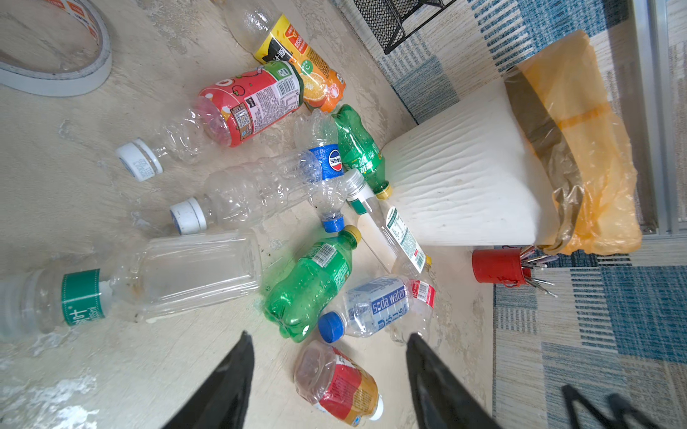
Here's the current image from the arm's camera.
(1) If the robot clears objects from left to right in the image, which does it pick first, the tape roll or the red-gold bottle located at (x=337, y=383)?
Solution: The tape roll
(2) Approaching the red-gold bottle located at (x=337, y=383) to sweep it apart from the tape roll: come at it from the right or left, in camera terms?
Solution: Left
(3) If this image loads line by line from the top down, which of the green bottle located at (x=308, y=289) or the tape roll appears on screen first?
Solution: The tape roll
